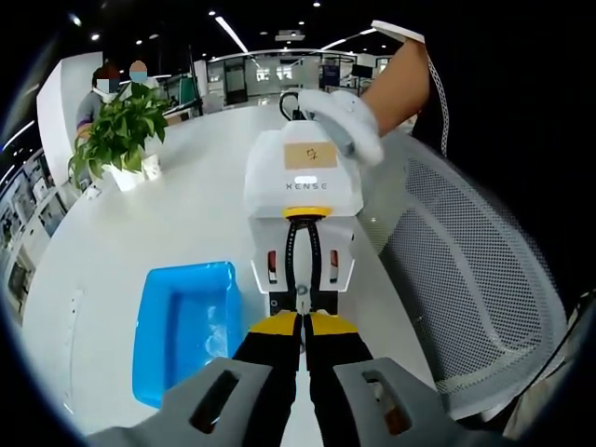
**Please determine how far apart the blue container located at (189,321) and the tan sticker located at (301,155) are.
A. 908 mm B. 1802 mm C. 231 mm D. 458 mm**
C

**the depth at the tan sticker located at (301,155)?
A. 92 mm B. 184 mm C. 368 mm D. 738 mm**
A

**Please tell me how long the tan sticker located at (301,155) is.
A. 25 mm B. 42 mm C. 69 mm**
A

